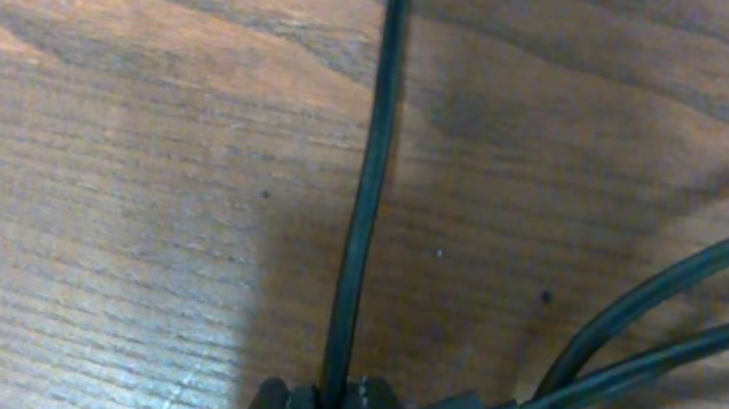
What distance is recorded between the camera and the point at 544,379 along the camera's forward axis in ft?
0.37

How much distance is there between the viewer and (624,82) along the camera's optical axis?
12.0 cm

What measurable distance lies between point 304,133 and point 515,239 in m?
0.05

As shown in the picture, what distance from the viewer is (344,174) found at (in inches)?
4.60

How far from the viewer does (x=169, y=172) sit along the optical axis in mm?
116

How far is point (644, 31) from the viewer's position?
12.1 cm

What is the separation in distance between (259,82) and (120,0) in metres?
0.04

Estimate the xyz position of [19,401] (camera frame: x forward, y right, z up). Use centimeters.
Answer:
(11.1, -7.3, -4.2)

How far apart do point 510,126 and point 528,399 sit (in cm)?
5.6

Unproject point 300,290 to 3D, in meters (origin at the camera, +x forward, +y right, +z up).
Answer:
(0.115, -0.014, -0.018)

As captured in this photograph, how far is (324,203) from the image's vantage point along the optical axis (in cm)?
11.6

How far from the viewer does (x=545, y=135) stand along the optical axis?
0.389 ft

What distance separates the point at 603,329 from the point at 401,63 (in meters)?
0.07

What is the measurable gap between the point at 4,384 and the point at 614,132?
0.14m

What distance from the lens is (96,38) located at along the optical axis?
0.12 meters

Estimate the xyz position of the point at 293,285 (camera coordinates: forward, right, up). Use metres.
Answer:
(0.115, -0.015, -0.017)

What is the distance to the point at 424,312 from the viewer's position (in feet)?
0.38

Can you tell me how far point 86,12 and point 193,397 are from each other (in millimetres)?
87
